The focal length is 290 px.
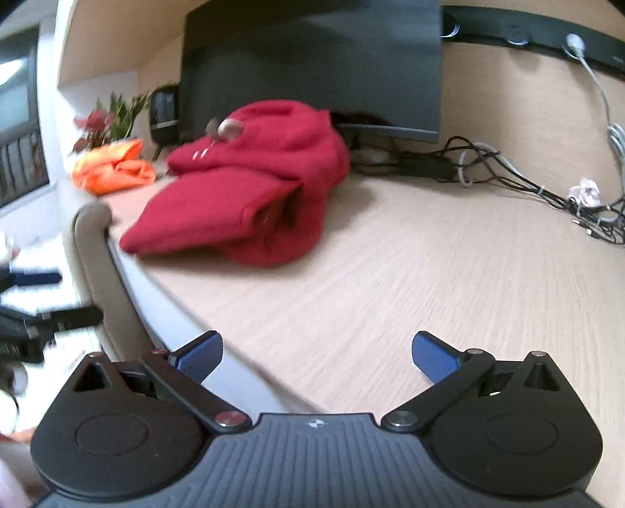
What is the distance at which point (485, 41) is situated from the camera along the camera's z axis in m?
0.359

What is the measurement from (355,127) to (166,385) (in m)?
0.430

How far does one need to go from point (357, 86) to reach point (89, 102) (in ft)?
6.128

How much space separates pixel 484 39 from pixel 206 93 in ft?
2.125

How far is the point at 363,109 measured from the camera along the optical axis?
0.400 metres

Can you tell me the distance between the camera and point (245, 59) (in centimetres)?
52.4

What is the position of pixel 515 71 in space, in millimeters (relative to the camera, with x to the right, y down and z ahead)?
(330, -308, 354)

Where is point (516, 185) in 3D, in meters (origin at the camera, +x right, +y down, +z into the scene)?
(0.347, -0.118, 0.436)

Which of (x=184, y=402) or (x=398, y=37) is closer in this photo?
(x=184, y=402)

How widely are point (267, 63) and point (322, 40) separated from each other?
138 millimetres

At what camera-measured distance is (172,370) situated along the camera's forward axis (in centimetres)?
7.2

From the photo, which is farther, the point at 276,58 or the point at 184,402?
the point at 276,58

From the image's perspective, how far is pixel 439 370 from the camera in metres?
0.099

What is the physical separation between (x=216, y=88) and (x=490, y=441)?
2.526 feet

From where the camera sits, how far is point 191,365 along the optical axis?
0.092 metres

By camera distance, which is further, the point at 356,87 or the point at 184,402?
the point at 356,87

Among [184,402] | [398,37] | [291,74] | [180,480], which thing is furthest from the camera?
[291,74]

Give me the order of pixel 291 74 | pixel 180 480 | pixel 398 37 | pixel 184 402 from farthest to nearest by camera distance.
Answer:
pixel 291 74
pixel 398 37
pixel 184 402
pixel 180 480

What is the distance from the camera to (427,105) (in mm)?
339

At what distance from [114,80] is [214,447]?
2.070 meters

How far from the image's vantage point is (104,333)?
1.273ft

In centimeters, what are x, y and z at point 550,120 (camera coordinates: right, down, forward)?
(38.6, -22.0, 35.0)

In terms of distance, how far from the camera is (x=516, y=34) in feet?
1.030
